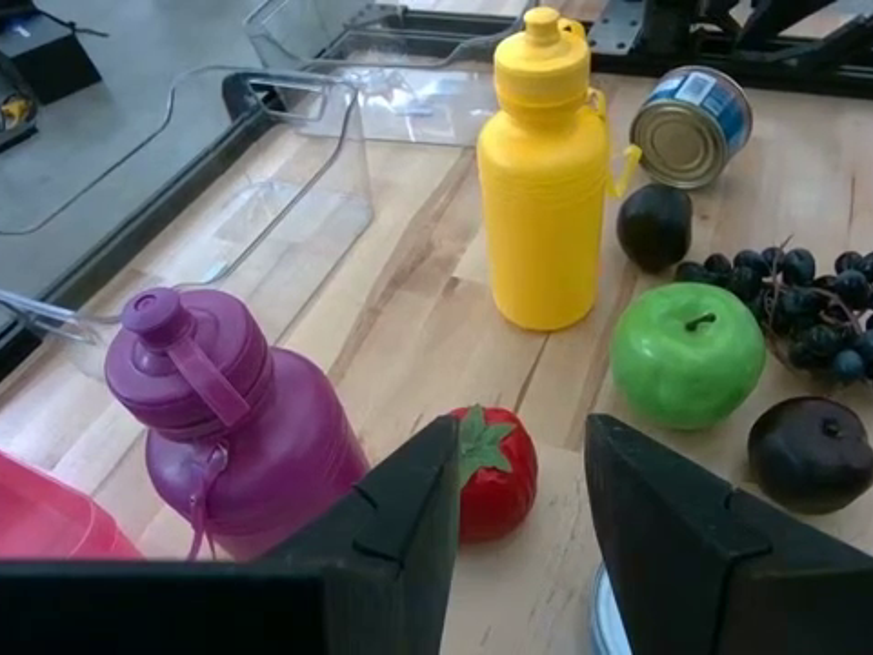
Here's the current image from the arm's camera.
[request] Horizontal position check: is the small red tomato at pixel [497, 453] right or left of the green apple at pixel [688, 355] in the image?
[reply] left
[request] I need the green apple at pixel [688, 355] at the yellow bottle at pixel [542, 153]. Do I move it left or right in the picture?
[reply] left
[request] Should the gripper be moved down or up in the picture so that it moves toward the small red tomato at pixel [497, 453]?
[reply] down
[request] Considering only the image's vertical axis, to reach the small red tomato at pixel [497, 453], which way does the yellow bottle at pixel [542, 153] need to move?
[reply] down
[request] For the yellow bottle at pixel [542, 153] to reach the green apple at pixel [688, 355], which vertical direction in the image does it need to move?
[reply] down
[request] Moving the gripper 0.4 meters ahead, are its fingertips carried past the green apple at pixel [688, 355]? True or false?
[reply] true
